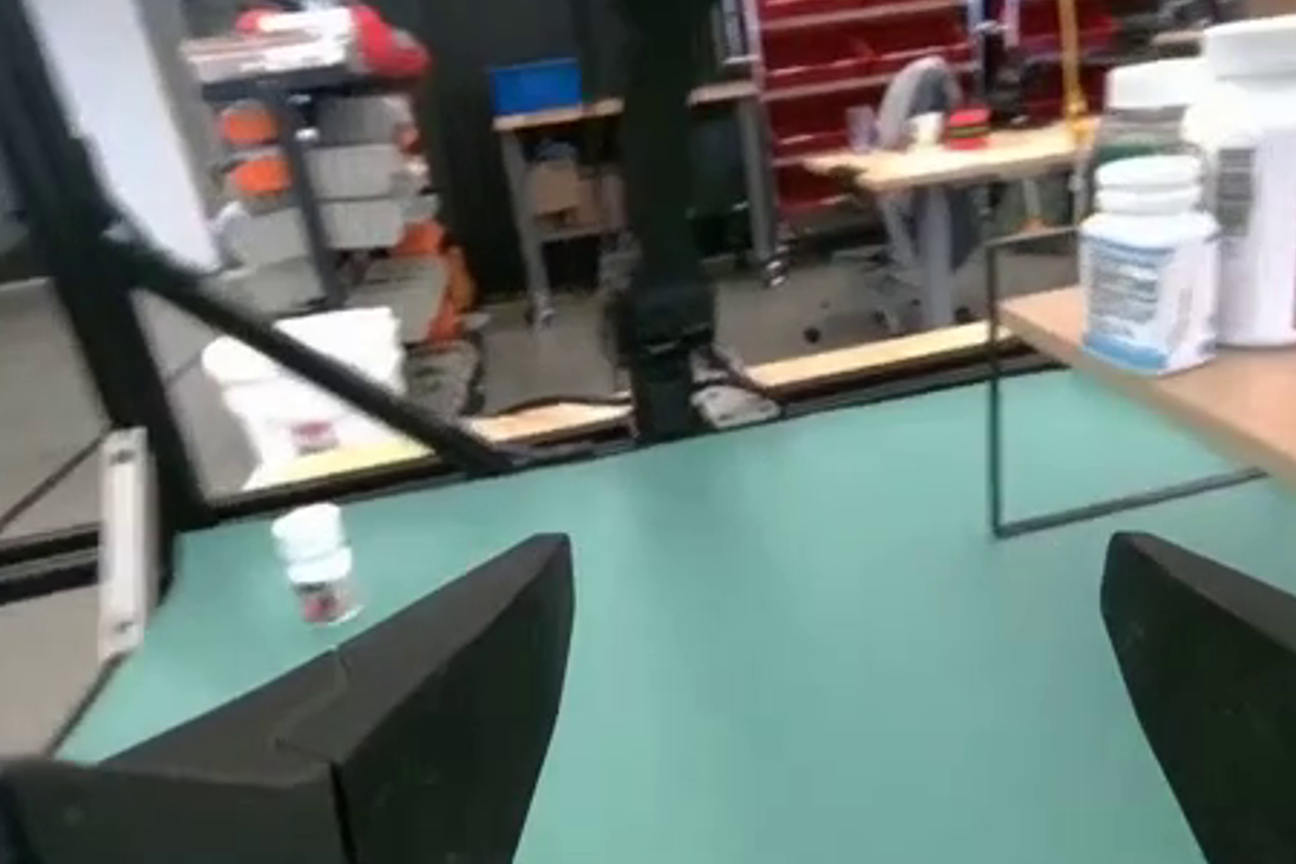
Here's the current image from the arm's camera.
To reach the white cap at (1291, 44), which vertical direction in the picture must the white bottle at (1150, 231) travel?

up

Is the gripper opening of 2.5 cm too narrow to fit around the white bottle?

Yes.

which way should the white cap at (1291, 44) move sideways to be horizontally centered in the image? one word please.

left

